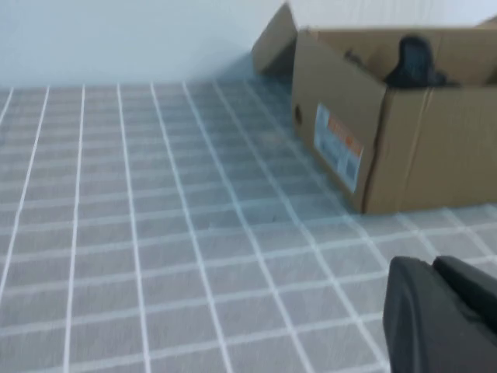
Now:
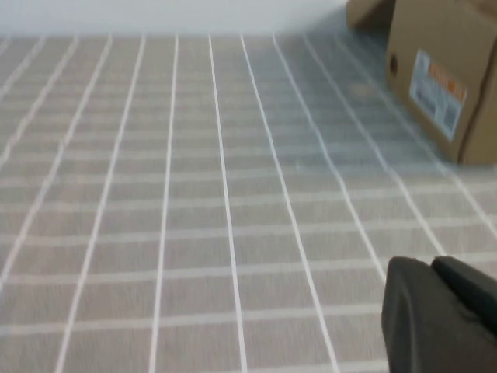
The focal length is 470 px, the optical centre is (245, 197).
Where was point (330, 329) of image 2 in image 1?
out of view
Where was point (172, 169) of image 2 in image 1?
[79, 241]
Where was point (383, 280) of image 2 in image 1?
[297, 349]
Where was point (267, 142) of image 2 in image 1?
[180, 202]
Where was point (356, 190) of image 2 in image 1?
[269, 250]
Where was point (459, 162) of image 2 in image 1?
[363, 212]
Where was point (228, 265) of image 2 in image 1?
[140, 351]
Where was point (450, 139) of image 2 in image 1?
[352, 192]
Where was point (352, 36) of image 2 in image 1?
[261, 82]
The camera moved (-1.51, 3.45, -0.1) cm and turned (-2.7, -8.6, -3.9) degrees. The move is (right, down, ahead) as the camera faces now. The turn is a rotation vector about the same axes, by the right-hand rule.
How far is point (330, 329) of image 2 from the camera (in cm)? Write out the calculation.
Same point in image 1: out of view, so can't triangulate
Depth ≈ 27.3 cm
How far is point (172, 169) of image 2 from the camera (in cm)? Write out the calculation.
Same point in image 1: (79, 241)
Lens distortion: small
Corrected for the turn = (79, 241) rotated by (2.7, 8.6, 3.9) degrees = (153, 209)
Parallax in y = 209 - 169 = 40 px
Pixels from centre = 209 - 197 = 12 px
Depth = (focal length · move down - pixels from centre · move ahead) / parallax = (470 · 3.45 - 12 · (-0.1)) / 40 = (1621.5 - (-1.2)) / 40 = 1622.7 / 40 = 40.6 cm
